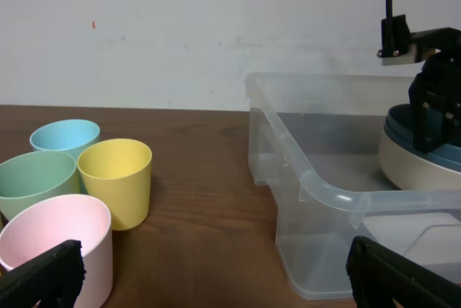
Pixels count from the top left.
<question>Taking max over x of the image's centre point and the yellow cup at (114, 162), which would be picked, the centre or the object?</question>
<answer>The centre</answer>
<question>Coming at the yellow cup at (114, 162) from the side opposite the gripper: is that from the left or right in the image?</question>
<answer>Left</answer>
